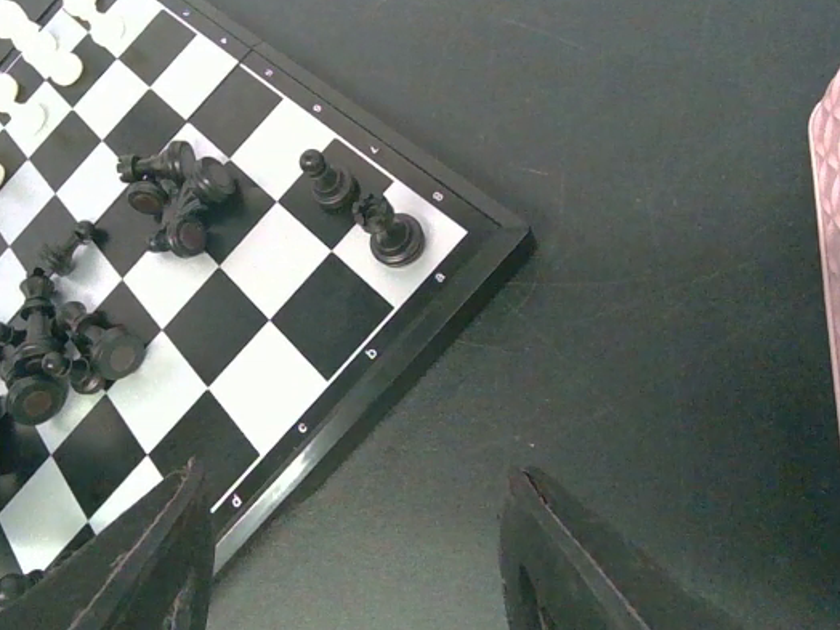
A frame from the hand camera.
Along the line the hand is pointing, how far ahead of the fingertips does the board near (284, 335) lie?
approximately 0.109m

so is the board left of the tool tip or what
yes

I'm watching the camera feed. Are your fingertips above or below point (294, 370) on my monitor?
below

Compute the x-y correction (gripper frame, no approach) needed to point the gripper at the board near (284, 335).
left 0.022m, then down 0.035m

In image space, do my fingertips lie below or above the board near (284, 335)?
below

